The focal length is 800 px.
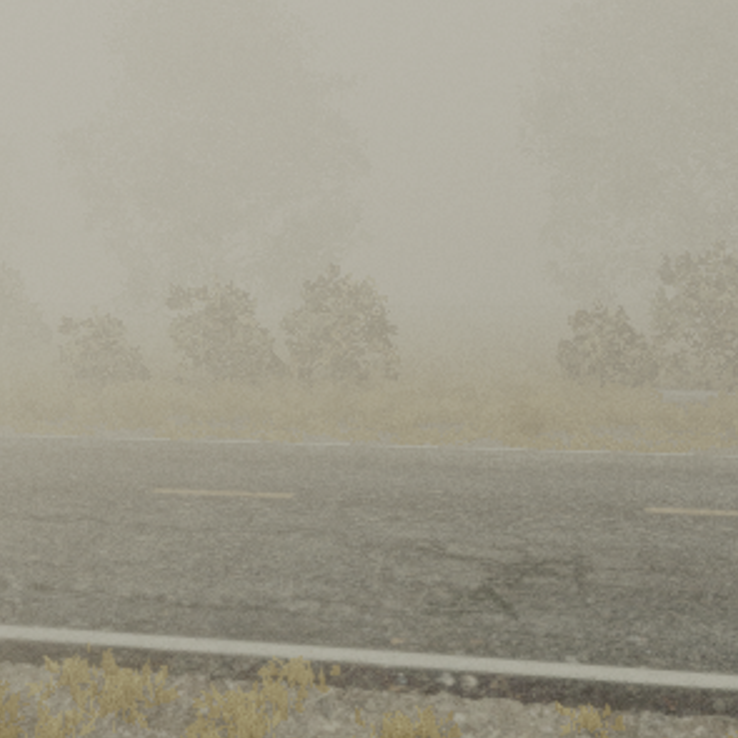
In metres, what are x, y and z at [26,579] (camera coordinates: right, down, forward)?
(-3.16, 1.83, 7.73)

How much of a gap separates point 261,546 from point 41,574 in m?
2.08

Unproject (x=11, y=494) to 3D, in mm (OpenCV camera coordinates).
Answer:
(-4442, 1448, 10199)

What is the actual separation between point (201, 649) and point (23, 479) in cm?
546

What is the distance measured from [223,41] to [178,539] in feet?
102

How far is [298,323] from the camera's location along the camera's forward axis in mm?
20279

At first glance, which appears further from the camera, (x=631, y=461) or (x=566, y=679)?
(x=631, y=461)

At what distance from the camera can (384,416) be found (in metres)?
16.2

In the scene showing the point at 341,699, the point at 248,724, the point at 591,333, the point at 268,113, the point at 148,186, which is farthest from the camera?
the point at 268,113

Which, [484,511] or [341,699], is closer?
[341,699]

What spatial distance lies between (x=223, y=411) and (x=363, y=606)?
9.89 meters

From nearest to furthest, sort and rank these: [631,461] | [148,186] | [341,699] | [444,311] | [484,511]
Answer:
[341,699] → [484,511] → [631,461] → [148,186] → [444,311]

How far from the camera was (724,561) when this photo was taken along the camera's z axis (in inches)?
327

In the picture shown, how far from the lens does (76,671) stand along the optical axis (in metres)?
6.34

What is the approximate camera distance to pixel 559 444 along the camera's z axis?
47.8 ft

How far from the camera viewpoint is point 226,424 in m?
16.4

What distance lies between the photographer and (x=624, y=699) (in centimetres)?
619

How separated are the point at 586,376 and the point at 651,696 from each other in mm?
15546

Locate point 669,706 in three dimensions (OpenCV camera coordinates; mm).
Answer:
(1992, 2160, 6139)

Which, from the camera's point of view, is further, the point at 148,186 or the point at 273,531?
the point at 148,186
